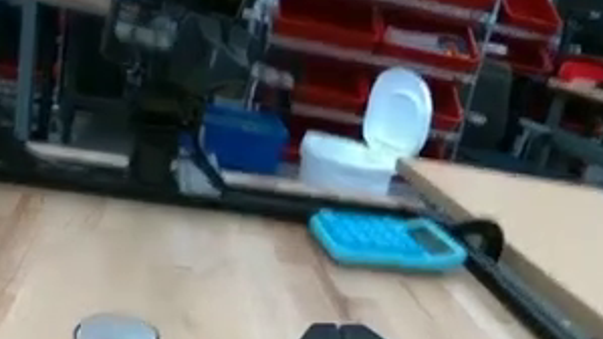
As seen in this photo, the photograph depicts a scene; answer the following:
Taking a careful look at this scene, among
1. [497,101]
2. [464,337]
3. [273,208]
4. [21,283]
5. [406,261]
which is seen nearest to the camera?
[21,283]

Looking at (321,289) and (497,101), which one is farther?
(497,101)

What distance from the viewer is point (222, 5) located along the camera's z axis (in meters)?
0.599

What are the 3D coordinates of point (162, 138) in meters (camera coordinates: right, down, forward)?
(-0.155, -0.033, 0.732)

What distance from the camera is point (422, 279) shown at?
68.3cm

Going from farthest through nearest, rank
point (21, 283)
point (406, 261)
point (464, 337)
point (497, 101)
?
point (497, 101) > point (406, 261) > point (464, 337) > point (21, 283)

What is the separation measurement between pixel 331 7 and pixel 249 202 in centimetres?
278.6

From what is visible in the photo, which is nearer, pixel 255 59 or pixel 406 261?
pixel 255 59

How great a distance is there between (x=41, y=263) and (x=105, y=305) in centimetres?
8.7

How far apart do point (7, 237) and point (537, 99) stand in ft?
13.665

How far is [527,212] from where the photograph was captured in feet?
3.394

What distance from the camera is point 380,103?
9.181 ft

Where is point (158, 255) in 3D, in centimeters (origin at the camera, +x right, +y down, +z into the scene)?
(-13.3, 8.0, 60.3)

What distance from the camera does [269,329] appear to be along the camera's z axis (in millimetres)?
509

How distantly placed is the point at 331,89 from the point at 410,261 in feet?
9.045

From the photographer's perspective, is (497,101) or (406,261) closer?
(406,261)

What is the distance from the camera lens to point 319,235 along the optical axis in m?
0.712

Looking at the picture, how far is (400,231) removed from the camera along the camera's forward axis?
0.752 metres

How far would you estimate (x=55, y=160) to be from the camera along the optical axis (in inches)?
29.80

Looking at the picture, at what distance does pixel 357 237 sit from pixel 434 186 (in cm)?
42.0

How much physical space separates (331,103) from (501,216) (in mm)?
2392

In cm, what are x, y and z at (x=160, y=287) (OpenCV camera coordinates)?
(-11.9, 10.0, 54.2)

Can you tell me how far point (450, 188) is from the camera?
1.087 meters
